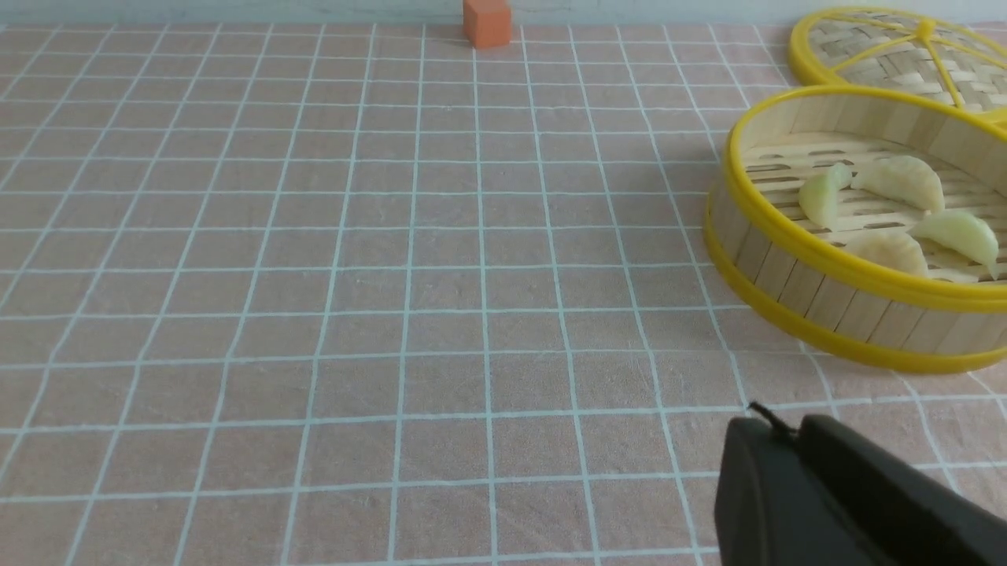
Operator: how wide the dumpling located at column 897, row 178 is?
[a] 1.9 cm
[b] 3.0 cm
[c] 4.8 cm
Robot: b
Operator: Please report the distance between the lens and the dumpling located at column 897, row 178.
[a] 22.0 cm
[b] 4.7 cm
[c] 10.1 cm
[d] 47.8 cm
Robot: d
